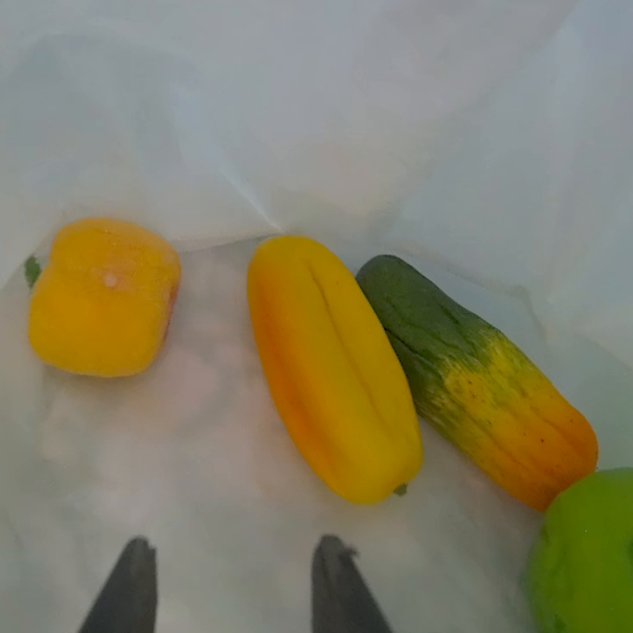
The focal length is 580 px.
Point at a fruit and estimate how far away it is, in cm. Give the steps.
Pixel: (333, 371)
Endpoints: (273, 395), (388, 339)
Span in the image = √((388 - 273)² + (395 - 339)²) = 128 px
Actual span ≈ 5.4 cm
Depth = focal length × actual span / span in the image = 580 × 5.4 / 128 = 24.5 cm
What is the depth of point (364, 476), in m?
0.227
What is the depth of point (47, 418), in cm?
25.7
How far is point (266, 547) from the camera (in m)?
0.234
